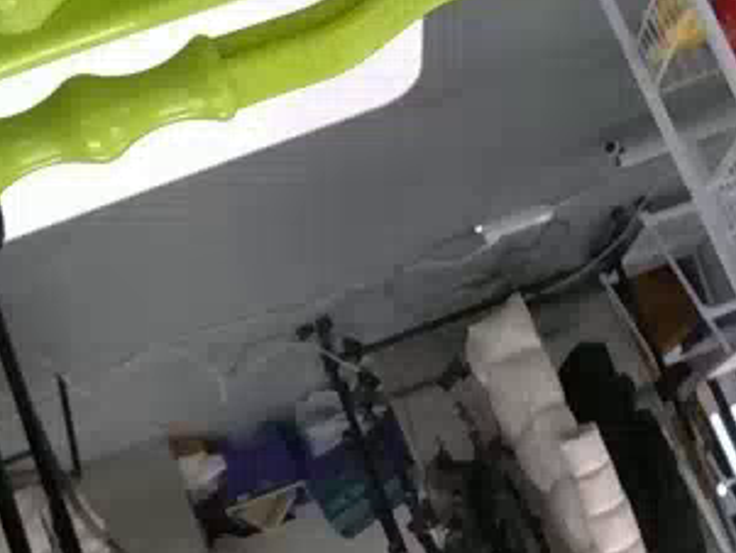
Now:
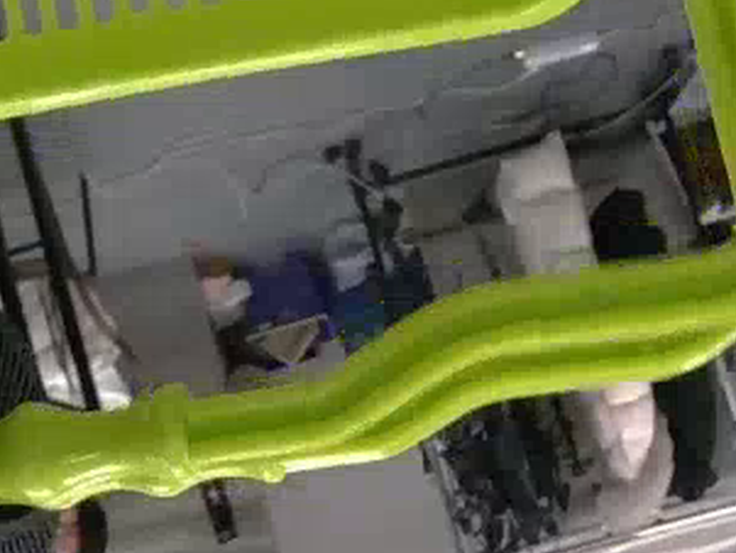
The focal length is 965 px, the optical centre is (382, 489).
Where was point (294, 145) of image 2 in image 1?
[267, 329]
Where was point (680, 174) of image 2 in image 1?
[637, 322]
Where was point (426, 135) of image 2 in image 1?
[393, 307]
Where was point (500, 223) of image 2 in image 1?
[471, 381]
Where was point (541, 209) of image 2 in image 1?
[511, 369]
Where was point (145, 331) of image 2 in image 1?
[125, 515]
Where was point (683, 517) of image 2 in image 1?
out of view
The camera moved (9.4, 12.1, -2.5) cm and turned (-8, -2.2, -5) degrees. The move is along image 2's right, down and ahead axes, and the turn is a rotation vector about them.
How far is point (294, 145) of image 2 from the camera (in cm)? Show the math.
Match in image 1: (267, 329)
Lens distortion: small
Without the rotation = (267, 329) rotated by (8, 2.2, 5) degrees = (322, 179)
Shift in y = 179 - 145 = 34 px
Pixels from centre = 179 - 489 = -310 px
Depth = (focal length × move down - pixels from centre × move ahead) / shift = (965 × 12.1 - (-310) × (-2.5)) / 34 = (11676.5 - 775) / 34 = 10901.5 / 34 = 320.6 cm
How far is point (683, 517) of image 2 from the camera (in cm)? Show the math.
Match in image 1: out of view, so can't triangulate
Depth ≈ 348.4 cm
